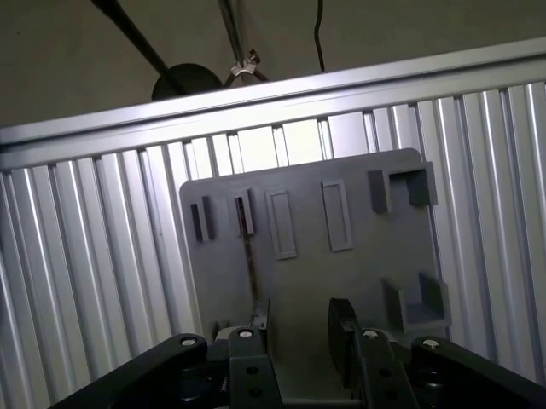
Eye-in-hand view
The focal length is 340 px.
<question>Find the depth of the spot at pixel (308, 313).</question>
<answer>29.1 cm.</answer>
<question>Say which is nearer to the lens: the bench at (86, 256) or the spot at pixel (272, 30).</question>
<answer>The bench at (86, 256).</answer>
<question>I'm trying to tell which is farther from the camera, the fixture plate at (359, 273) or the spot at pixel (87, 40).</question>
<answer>The spot at pixel (87, 40).</answer>
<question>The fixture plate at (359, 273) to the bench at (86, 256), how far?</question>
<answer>23.9 cm.</answer>
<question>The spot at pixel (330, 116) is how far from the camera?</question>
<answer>29.0 cm.</answer>
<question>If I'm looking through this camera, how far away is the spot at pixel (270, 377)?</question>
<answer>8.8 cm.</answer>
